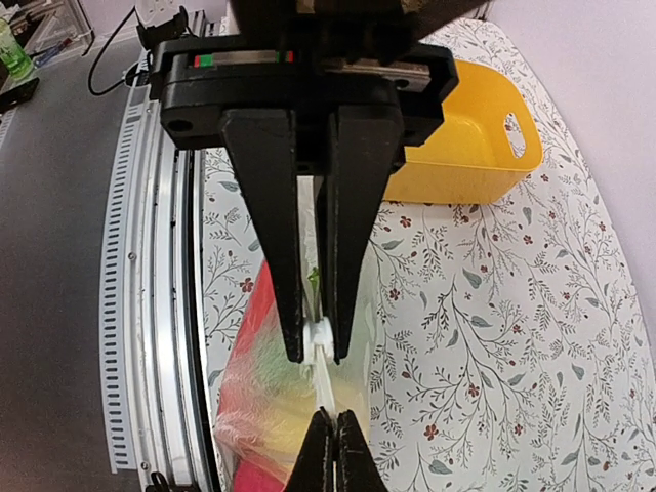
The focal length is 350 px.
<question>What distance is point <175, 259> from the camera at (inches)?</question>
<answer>approx. 17.1 inches</answer>
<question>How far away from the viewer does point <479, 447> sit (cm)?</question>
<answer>approx. 35.8 centimeters</answer>
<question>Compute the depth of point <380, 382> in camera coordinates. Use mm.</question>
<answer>approx. 388 millimeters</answer>
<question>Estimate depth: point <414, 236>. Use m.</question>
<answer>approx. 0.466 meters</answer>
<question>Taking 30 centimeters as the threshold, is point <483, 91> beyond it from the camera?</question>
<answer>yes</answer>
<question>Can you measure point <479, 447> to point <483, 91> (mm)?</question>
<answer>approx. 524 millimeters</answer>
